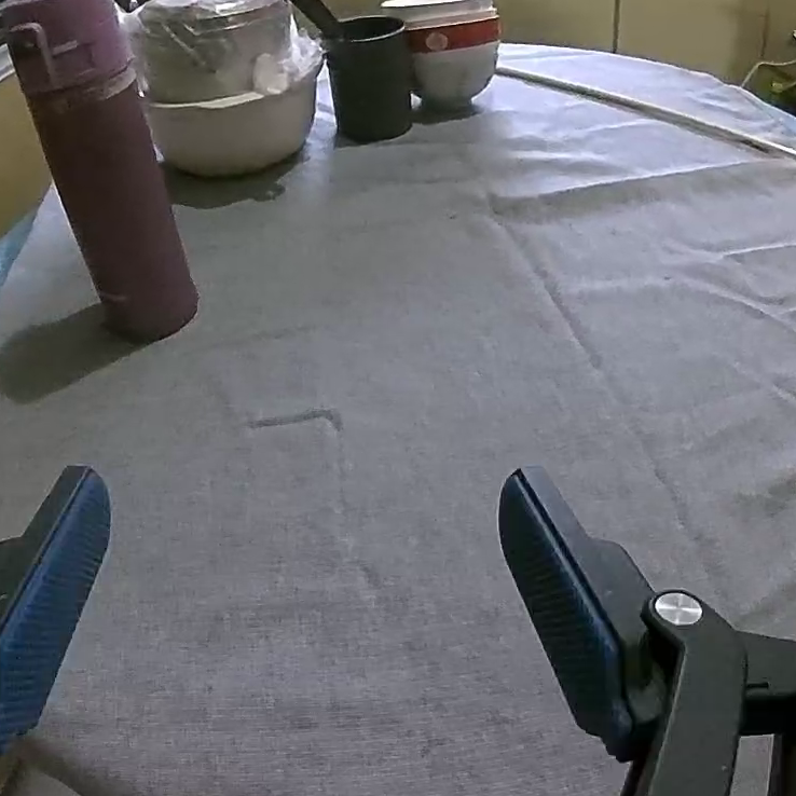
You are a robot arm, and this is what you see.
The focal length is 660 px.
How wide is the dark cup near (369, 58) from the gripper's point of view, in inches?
2.9
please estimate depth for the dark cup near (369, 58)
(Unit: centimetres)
56.2
